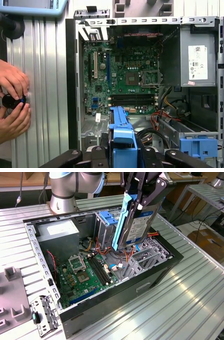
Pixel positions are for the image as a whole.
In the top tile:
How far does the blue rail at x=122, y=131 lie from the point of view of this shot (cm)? 12.7 cm
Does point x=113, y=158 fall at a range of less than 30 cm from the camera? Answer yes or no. yes
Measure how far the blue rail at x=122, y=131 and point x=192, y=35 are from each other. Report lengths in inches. 11.8 in
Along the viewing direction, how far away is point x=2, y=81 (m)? 0.410 m
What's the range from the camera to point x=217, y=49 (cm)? 30.5 cm
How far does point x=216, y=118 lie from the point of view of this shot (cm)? 32.4 cm
